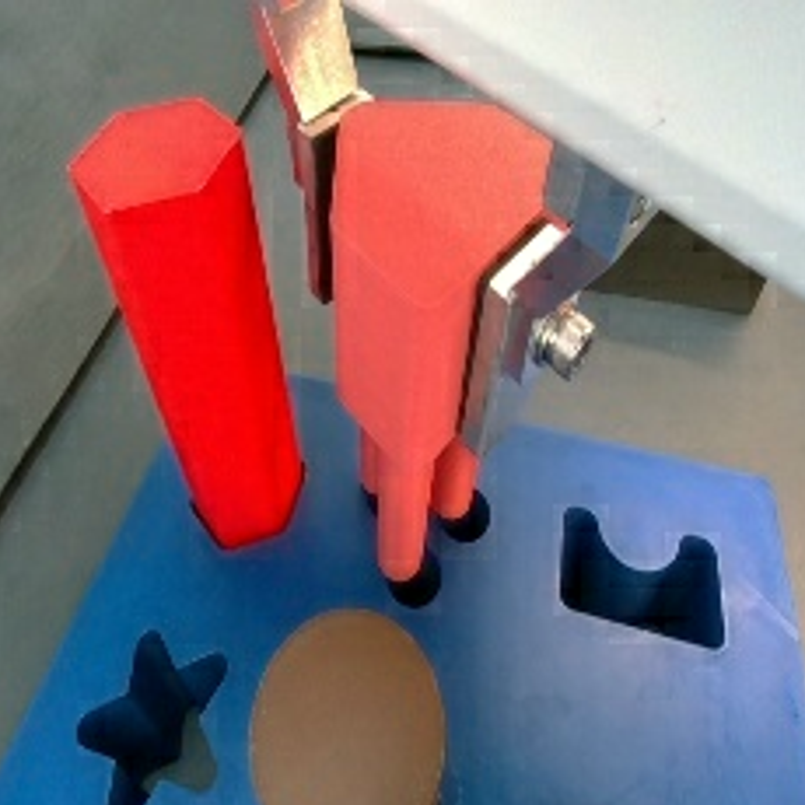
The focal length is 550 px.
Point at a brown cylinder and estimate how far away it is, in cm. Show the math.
Location: (348, 715)
Endpoints: (253, 752), (442, 752)
Span in pixels = 442 - 253 = 189 px
Real span ≈ 3.8 cm
Distance from the camera = focal length * real span / span in pixels = 550 * 3.8 / 189 = 11.1 cm
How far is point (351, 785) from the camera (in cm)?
10.8
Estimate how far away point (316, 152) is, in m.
0.14
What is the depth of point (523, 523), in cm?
19.5
